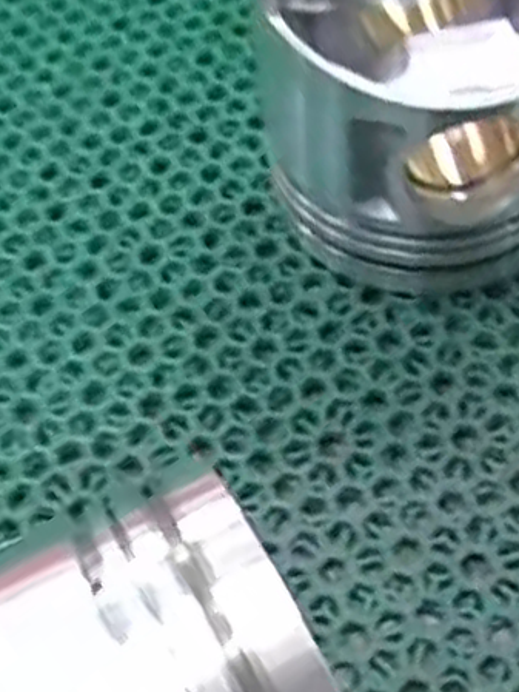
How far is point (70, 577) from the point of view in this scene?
0.194 metres

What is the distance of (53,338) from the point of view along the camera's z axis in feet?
1.166

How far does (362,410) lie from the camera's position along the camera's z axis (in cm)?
32.9

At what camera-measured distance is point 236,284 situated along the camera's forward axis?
1.181 ft

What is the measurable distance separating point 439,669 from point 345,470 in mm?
70

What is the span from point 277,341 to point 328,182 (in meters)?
0.056

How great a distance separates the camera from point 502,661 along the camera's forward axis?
0.918 feet

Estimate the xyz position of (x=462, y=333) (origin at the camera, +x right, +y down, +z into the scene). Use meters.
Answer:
(0.069, -0.004, 0.341)

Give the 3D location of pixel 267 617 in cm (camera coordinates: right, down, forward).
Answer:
(0.1, 4.9, 18.0)

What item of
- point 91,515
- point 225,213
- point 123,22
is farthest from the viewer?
point 123,22

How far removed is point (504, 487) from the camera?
30.9cm

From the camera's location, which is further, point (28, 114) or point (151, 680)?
point (28, 114)

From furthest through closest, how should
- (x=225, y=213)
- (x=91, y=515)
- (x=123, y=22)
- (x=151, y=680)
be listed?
(x=123, y=22), (x=225, y=213), (x=91, y=515), (x=151, y=680)

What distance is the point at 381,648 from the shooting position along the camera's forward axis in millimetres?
286

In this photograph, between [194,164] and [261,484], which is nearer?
[261,484]

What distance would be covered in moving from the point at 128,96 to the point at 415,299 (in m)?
0.151

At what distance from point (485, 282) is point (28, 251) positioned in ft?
0.543

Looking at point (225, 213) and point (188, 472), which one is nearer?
point (188, 472)

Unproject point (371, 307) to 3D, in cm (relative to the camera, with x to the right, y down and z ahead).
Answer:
(3.9, -1.3, 35.0)

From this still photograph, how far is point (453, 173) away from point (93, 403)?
5.46 inches

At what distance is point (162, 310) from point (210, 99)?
0.101 m

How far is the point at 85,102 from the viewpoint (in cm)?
41.6

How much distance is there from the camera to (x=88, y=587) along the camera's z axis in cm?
19.0
